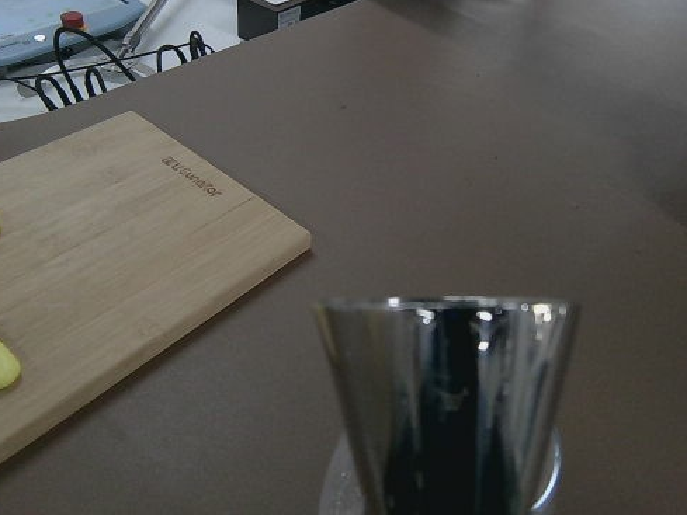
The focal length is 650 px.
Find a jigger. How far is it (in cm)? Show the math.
Position in the image: (448, 382)
Edge pixels: (340, 405), (555, 405)
Size in pixels = 555 − 340 = 215 px
True size ≈ 4.5 cm
Distance = focal length × true size / size in pixels = 650 × 4.5 / 215 = 13.6 cm
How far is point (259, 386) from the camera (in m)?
0.420
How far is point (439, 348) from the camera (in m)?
0.125
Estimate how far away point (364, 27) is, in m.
0.860
